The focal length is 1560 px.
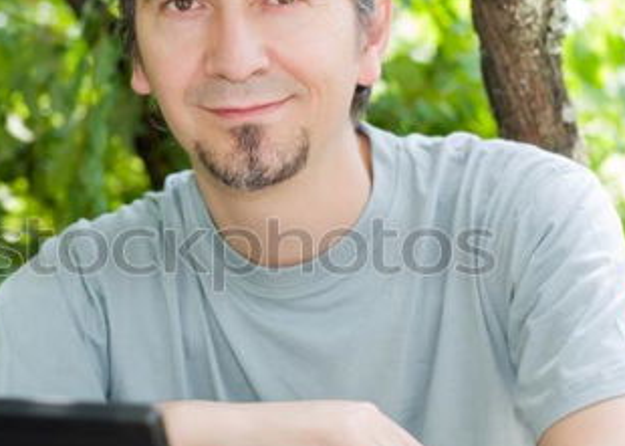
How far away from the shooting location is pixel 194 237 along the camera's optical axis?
209cm

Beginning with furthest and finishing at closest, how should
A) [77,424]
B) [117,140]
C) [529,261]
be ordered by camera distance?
[117,140], [529,261], [77,424]

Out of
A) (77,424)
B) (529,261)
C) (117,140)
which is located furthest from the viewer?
(117,140)

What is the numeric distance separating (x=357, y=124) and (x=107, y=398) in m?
0.53

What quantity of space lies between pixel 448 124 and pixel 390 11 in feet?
2.87

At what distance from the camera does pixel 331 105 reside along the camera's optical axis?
6.63 feet

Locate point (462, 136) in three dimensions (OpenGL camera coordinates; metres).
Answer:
(0.21, 0.12, -2.17)

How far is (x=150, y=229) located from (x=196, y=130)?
18cm

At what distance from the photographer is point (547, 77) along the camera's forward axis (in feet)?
8.38

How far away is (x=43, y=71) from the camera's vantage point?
3.32m

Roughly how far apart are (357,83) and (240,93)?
0.32m

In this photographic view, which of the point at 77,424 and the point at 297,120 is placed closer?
the point at 77,424

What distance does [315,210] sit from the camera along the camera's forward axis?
2.06m

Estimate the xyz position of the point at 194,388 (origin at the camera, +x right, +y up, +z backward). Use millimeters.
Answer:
(-154, -217, -2035)

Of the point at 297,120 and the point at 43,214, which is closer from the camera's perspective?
the point at 297,120

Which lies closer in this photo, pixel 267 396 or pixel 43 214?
pixel 267 396

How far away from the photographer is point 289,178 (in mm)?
2015

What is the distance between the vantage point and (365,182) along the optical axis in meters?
2.11

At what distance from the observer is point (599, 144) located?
3.39 meters

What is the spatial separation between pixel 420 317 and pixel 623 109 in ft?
5.03

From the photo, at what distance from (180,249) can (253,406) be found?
19.7 inches

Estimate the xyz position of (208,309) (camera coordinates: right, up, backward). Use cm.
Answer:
(-14, -11, -203)

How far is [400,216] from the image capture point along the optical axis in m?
2.04
